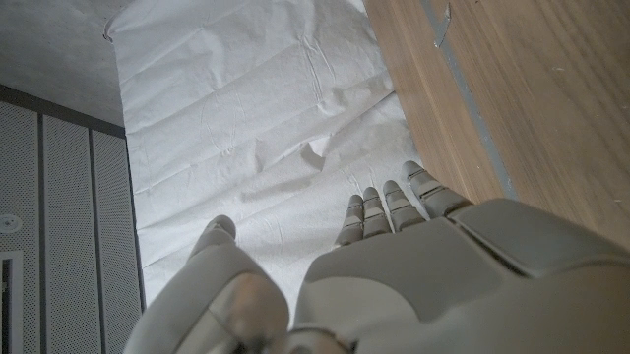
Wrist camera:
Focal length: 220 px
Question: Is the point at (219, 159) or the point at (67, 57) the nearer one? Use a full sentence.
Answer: Between the point at (219, 159) and the point at (67, 57), the lens is nearest to the point at (219, 159).

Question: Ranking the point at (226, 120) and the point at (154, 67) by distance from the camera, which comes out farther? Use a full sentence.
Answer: Of the pair the point at (226, 120) and the point at (154, 67), the one farther out is the point at (154, 67).

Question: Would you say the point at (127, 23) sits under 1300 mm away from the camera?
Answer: yes

